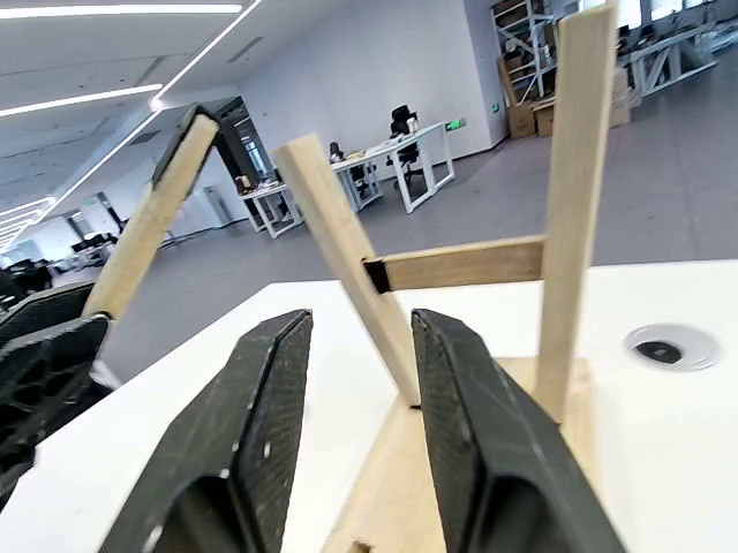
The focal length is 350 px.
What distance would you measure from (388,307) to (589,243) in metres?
0.131

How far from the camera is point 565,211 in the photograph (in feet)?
0.542

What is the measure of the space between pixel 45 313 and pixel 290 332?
0.167m

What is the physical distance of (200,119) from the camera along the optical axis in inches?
6.00

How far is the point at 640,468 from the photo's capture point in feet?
0.681

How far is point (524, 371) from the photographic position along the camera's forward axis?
271 millimetres

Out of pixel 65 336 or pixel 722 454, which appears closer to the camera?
pixel 65 336

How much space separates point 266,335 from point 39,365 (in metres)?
0.100

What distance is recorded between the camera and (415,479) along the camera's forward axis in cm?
22.4

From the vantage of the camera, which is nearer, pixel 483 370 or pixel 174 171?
pixel 483 370

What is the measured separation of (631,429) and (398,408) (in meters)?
0.157

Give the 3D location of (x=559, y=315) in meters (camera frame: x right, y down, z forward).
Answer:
(0.106, 0.009, 0.190)

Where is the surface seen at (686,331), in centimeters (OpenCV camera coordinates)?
(25.8, 2.6, 27.9)

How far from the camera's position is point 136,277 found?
0.504ft

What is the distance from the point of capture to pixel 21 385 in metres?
0.116

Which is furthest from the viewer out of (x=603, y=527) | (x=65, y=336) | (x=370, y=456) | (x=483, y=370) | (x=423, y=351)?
(x=370, y=456)

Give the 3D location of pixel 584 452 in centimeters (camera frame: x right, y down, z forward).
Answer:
(12.7, 8.8, 20.2)

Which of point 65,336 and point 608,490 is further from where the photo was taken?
point 608,490

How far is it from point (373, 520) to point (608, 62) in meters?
0.253

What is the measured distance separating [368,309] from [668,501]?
20.2cm

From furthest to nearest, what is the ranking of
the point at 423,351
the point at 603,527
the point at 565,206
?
the point at 565,206 → the point at 423,351 → the point at 603,527

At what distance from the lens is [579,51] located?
0.448 ft

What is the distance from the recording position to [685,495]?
18.7 centimetres
